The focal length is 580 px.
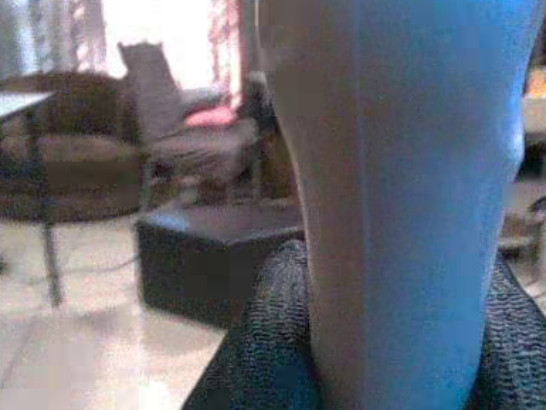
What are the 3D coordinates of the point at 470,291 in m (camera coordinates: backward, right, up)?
(-0.055, 0.020, -0.009)

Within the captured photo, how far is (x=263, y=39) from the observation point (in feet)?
0.209

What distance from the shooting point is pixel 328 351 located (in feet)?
0.199

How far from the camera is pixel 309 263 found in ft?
0.202

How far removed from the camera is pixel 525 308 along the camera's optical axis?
0.067m

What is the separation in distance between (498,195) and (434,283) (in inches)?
0.42

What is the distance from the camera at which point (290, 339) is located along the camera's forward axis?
0.064 m

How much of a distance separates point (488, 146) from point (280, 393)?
0.106 feet

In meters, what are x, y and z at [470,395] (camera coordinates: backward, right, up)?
(-0.061, 0.022, -0.021)

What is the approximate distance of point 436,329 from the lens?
0.182ft

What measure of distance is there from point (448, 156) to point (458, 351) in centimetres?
2.0

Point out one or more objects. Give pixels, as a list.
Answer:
- low dark box (214,260)

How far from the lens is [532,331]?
0.064 metres

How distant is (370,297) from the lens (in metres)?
0.056

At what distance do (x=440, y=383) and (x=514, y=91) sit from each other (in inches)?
1.22
